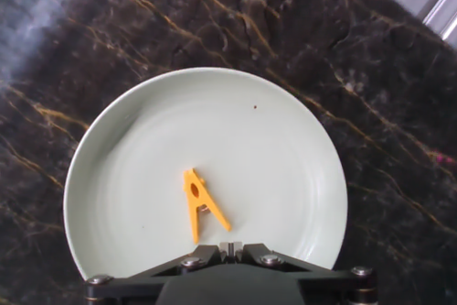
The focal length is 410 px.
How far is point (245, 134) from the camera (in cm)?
31.0
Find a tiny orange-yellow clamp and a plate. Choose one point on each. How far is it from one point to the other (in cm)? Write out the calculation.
Tiny orange-yellow clamp: at (194, 186), depth ≈ 30.8 cm
Plate: at (210, 120), depth ≈ 30.7 cm
Gap in the image plane ≈ 5.1 cm
Depth gap = 30.8 - 30.7 = 0.1 cm
Distance = √(gap in the image plane² + depth gap²) = √(5.1² + 0.1²) = 5.1 cm
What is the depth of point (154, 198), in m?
0.312
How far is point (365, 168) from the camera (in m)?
0.322
